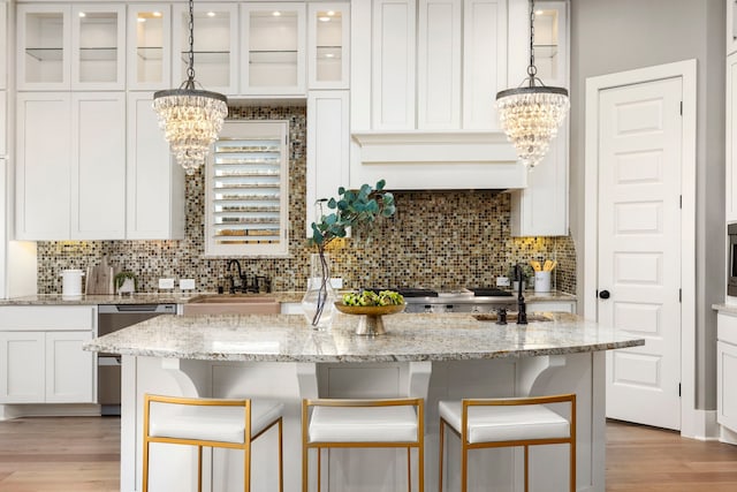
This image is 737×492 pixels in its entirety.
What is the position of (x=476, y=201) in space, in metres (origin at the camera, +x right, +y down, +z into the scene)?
(0.94, -0.39, 5.32)

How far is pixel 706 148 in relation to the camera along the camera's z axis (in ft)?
13.7

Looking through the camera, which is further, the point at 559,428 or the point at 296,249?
the point at 296,249

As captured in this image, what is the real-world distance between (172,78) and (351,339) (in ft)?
10.3

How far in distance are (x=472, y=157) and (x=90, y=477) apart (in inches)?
132

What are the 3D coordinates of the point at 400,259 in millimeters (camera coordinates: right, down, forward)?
(276, 120, 5305)

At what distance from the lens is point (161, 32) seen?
4871 millimetres

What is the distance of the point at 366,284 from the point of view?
5.30m

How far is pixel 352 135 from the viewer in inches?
186

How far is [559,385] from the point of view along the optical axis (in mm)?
2912

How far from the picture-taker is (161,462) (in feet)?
9.37

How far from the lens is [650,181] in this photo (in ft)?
14.5

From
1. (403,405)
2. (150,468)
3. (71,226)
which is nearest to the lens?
(403,405)

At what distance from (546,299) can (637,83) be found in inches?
67.4

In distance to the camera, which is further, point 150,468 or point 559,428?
point 150,468

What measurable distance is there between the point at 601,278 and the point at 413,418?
2764 millimetres

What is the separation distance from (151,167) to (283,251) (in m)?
1.27

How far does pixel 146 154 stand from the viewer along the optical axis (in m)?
4.83

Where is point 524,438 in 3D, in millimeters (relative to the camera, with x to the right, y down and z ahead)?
(599, 738, 2336)

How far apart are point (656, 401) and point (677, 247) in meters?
1.11

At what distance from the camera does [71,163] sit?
4.81 m

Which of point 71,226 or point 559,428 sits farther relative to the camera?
point 71,226

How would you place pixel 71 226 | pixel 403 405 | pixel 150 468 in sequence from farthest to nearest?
1. pixel 71 226
2. pixel 150 468
3. pixel 403 405
